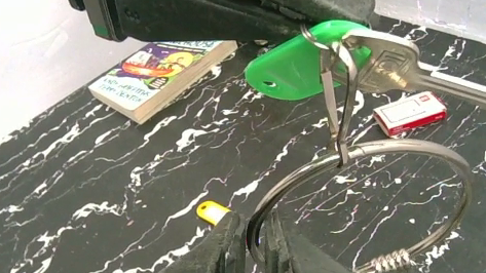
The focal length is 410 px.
Is the small red-and-white box @ (x=422, y=109) situated farther than 80cm from the tips of the gripper's fingers, straight-line?
[a] Yes
[b] No
Answer: [b] No
Relative to the green key @ (x=286, y=73), is the small red-and-white box @ (x=422, y=109) on the left or the right in the image?
[a] right
[b] left
Answer: [a] right
For the green key @ (x=286, y=73) to reach the small red-and-white box @ (x=422, y=109), which depth direction relative to the camera is needed: farther or closer?
[a] closer
[b] farther
Answer: [b] farther
